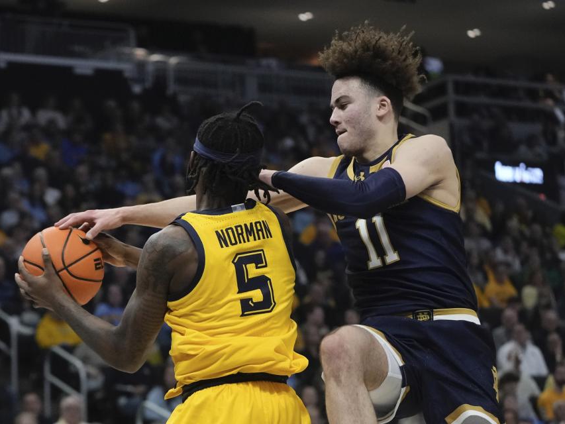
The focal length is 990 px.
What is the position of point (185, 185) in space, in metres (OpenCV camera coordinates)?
(-0.42, -0.11, 4.27)

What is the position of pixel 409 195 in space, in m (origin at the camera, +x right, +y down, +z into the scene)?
(0.56, -0.07, 4.42)

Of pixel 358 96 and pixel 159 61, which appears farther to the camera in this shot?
pixel 159 61

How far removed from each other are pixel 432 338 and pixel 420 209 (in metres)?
0.60

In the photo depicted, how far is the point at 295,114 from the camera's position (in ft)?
64.4

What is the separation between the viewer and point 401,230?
4.62m

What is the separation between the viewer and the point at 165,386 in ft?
34.1

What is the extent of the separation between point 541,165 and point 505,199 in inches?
61.8

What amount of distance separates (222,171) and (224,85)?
16273 mm

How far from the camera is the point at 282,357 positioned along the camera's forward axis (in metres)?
3.98

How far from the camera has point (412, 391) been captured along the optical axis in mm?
4450

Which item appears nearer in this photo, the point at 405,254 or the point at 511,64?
the point at 405,254

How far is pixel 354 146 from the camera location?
4753mm

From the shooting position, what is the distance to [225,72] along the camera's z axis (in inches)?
793

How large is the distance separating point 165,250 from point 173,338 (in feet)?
1.30

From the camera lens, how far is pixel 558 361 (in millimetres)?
13258

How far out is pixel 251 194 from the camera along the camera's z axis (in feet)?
16.1

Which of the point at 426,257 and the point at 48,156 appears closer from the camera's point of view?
the point at 426,257

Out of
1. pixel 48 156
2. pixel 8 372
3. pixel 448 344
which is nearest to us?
pixel 448 344

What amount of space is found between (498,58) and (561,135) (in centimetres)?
572

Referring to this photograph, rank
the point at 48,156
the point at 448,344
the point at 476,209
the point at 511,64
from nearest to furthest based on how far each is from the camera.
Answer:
the point at 448,344
the point at 48,156
the point at 476,209
the point at 511,64

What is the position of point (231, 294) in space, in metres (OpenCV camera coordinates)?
(-0.20, 0.32, 3.90)

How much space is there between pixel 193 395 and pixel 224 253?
0.58 m
